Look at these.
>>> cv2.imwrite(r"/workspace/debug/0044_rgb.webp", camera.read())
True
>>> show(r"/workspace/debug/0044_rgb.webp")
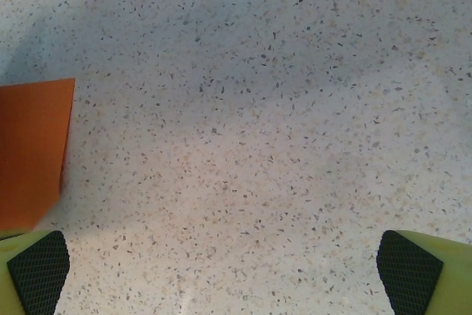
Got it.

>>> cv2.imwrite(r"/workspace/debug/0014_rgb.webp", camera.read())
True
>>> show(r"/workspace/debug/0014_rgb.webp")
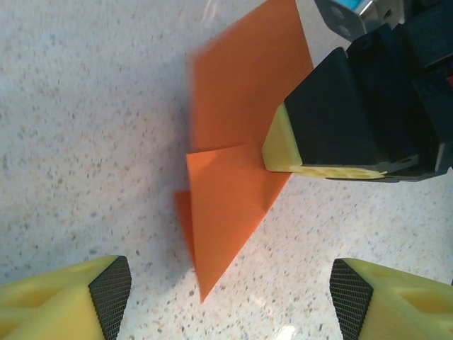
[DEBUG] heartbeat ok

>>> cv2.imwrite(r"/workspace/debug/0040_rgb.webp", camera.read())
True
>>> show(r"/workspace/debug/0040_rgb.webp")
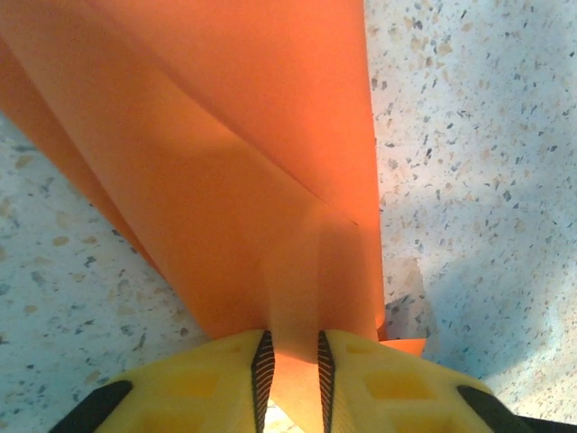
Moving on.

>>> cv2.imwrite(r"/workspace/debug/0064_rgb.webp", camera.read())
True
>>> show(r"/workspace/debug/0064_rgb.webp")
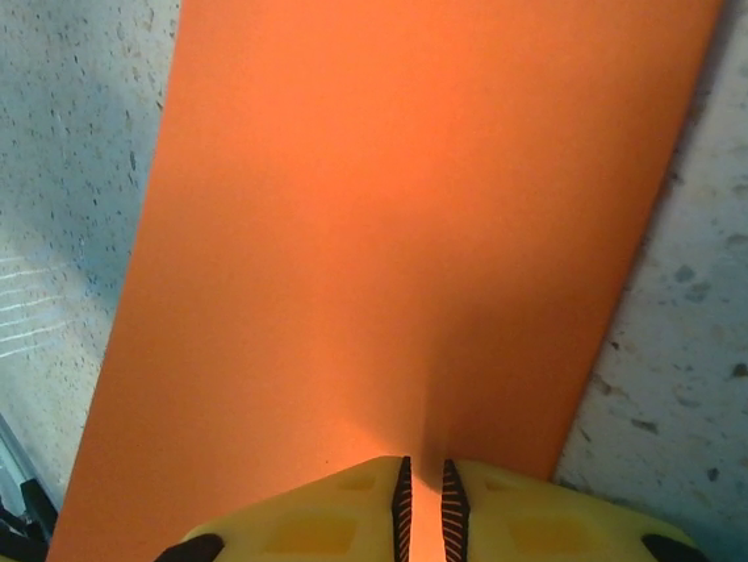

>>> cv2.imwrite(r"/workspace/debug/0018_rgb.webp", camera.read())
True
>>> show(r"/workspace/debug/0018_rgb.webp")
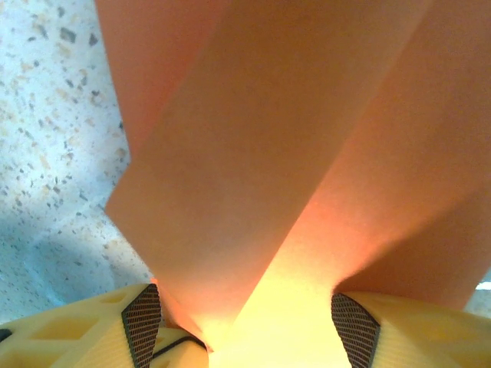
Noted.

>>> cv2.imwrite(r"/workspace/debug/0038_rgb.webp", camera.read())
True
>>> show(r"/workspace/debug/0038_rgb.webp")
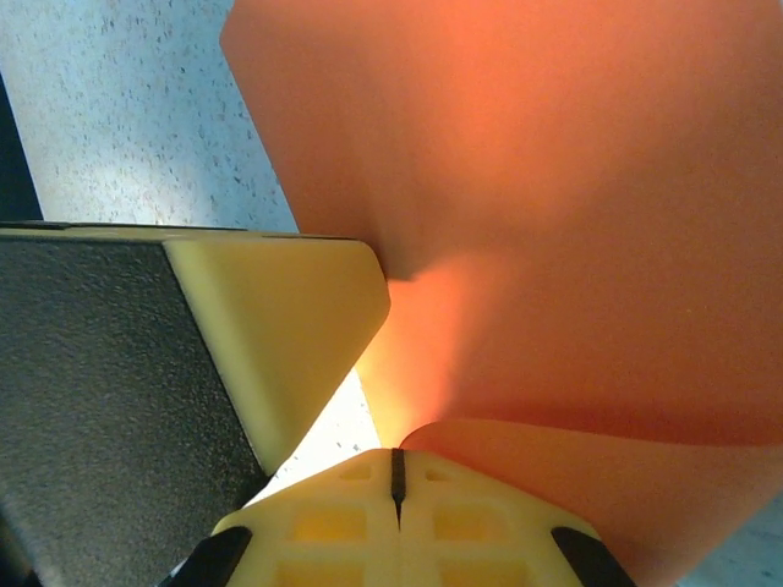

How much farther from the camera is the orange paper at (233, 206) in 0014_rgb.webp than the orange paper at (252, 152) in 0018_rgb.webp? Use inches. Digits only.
4.3
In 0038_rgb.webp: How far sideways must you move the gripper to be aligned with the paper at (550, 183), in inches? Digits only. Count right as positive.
+0.9
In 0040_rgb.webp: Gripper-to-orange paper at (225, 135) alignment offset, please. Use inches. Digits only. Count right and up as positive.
-0.6, +2.1
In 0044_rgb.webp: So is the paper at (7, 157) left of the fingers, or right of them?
left
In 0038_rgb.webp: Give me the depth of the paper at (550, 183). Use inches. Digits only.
2.8
